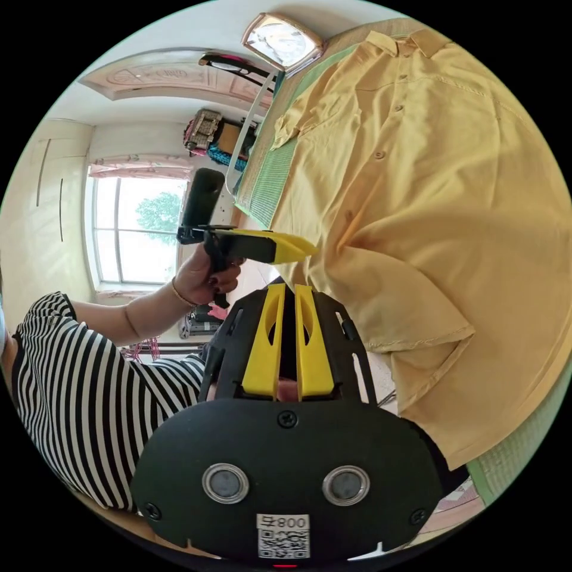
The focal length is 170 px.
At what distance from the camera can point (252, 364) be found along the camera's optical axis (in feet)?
0.218

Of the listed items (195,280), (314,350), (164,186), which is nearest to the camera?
(314,350)

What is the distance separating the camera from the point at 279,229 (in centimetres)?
34.3

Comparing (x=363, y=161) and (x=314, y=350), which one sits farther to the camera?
(x=363, y=161)

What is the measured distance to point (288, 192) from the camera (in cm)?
32.8

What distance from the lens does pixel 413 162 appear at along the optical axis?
117 mm

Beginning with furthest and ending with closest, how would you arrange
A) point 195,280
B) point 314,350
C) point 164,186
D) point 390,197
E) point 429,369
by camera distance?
point 164,186
point 195,280
point 390,197
point 429,369
point 314,350

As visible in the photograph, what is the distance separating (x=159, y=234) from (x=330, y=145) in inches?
126.17

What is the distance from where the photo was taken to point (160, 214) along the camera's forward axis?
2178mm

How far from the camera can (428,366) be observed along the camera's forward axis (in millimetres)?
107

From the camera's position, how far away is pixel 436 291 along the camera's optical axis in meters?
0.109

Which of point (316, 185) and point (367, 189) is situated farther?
point (316, 185)

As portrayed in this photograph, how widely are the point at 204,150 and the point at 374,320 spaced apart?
231.9 cm

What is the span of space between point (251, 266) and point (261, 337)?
2.063 meters

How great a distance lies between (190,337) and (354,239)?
3.503 meters

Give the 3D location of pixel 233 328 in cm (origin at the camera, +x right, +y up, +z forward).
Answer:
(-2.9, -1.9, 8.4)

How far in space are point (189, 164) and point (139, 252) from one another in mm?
1743

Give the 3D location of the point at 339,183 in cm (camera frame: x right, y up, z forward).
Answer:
(7.5, 15.7, 21.0)

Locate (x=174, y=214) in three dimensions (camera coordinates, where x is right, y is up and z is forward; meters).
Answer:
(-1.953, 1.314, 2.307)

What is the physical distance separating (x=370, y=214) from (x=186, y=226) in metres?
0.231

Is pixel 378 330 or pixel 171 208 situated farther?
pixel 171 208

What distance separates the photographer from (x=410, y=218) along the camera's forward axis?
12.6cm

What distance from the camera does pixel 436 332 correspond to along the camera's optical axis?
0.105 m
